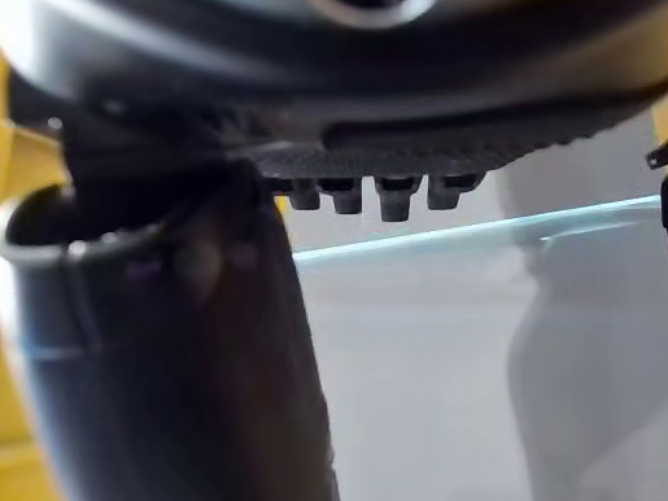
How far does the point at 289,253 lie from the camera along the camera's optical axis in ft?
0.23

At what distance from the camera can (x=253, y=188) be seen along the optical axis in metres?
0.06

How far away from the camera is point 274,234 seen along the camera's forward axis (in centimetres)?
6.4

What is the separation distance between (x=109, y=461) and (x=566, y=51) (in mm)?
77

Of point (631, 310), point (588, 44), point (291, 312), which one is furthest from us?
point (631, 310)

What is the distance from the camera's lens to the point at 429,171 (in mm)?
63

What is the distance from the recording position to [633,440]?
0.21 metres

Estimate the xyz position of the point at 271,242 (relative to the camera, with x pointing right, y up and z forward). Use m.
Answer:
(-0.010, 0.001, 0.064)

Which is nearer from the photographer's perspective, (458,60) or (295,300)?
(458,60)

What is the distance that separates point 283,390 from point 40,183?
18.2 cm

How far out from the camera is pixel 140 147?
0.05m

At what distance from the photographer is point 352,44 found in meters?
0.05

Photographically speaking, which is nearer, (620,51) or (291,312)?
(620,51)

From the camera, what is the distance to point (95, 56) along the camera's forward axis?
0.147 ft

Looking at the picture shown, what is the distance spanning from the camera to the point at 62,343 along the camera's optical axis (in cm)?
4.7

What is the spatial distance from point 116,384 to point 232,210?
0.087 feet

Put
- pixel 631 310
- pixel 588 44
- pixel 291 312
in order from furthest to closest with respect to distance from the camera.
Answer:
pixel 631 310 → pixel 291 312 → pixel 588 44

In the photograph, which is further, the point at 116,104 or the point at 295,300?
the point at 295,300

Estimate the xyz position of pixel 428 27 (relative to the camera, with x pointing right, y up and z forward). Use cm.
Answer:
(1.2, 2.7, 4.7)

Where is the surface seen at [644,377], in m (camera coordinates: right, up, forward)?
(0.164, -0.067, 0.209)

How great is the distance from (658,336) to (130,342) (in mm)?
254

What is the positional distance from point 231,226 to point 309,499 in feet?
0.16

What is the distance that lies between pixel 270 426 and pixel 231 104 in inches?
1.87
